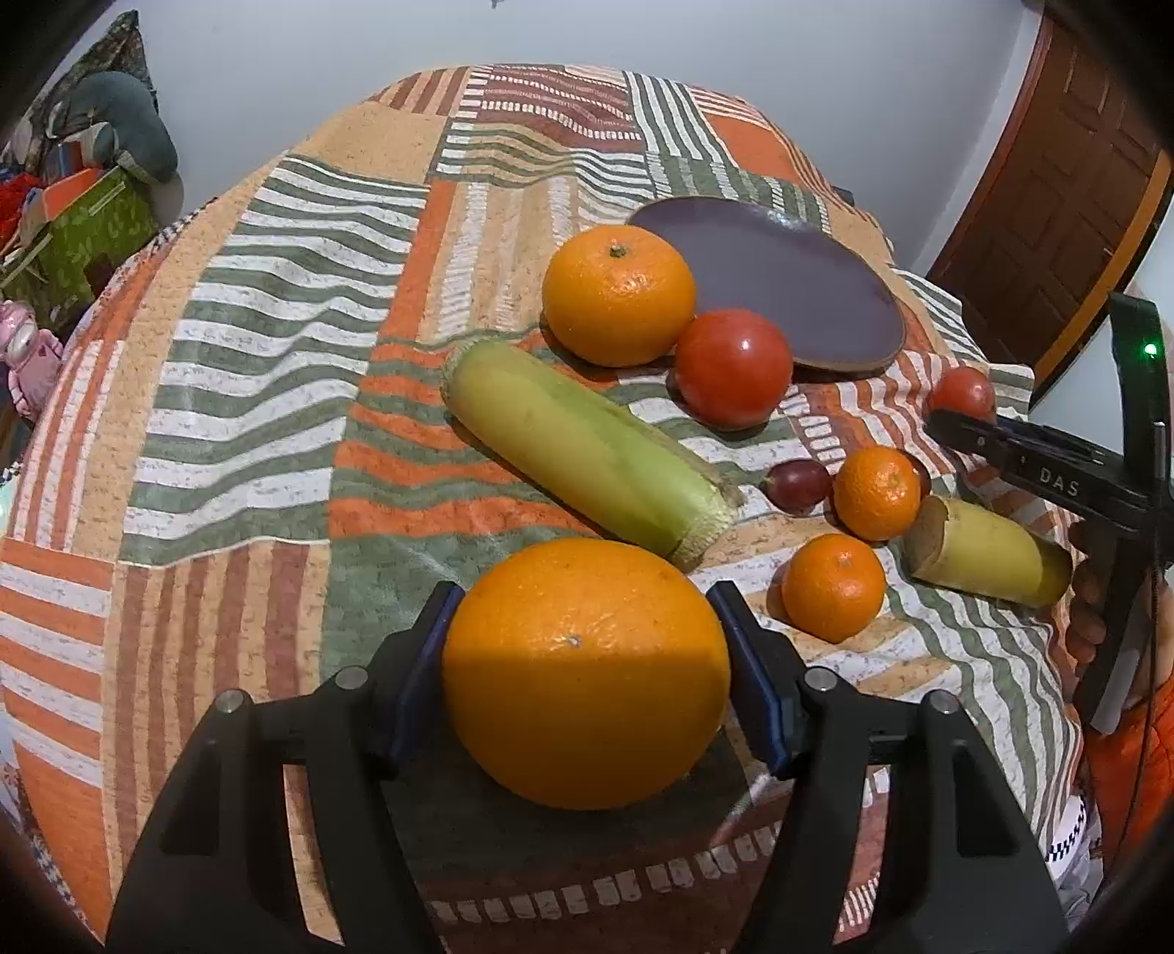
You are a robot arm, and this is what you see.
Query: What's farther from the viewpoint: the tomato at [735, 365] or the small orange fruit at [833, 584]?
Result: Looks like the tomato.
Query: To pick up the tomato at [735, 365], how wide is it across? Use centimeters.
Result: About 4.7 centimeters, judging by the image.
